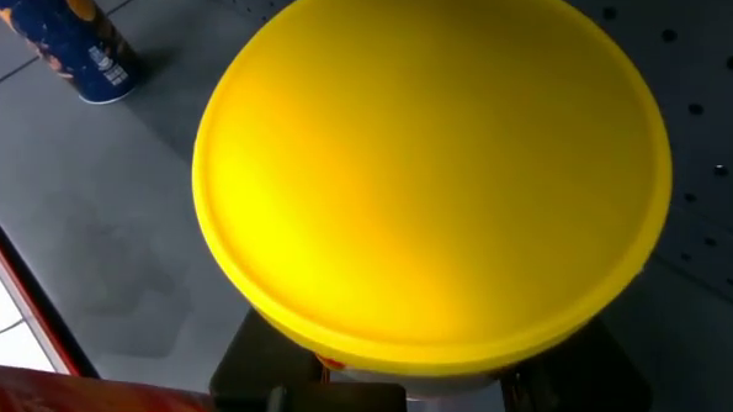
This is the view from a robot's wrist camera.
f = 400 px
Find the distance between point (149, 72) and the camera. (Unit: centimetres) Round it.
Approximately 40cm
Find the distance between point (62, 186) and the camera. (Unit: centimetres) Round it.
Approximately 34cm
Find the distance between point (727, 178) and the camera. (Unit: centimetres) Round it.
Approximately 19cm
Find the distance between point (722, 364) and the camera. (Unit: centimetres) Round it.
Approximately 22cm
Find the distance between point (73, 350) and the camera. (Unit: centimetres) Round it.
Approximately 26cm
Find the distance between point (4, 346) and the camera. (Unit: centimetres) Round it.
Approximately 27cm
